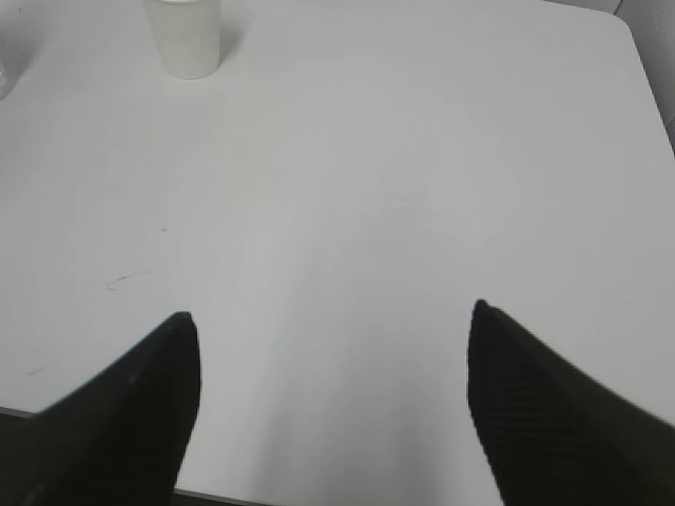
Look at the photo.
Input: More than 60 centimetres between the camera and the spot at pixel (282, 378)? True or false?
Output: False.
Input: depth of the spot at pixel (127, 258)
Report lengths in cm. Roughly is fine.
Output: 37 centimetres.
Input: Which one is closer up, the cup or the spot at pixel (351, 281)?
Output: The spot at pixel (351, 281).
